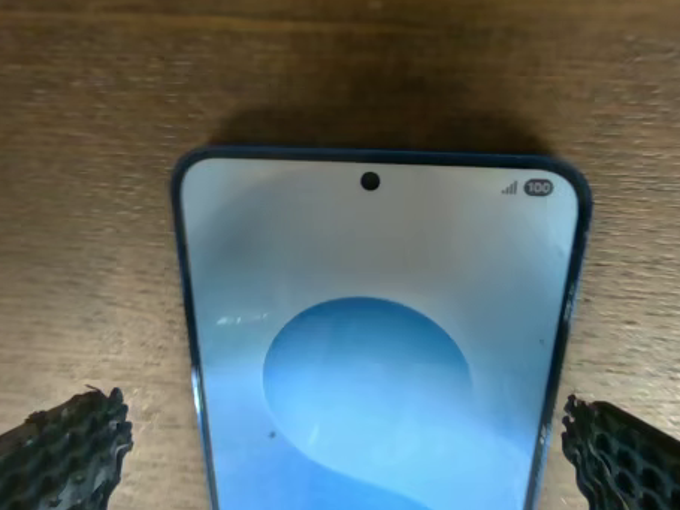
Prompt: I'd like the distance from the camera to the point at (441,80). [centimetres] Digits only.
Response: 8.7

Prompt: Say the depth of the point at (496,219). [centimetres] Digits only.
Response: 8.5

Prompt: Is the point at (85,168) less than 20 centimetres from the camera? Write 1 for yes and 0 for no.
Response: 1

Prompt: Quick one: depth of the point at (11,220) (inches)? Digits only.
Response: 4.4

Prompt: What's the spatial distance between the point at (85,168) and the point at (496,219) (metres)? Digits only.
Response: 0.085

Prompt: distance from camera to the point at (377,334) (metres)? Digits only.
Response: 0.097

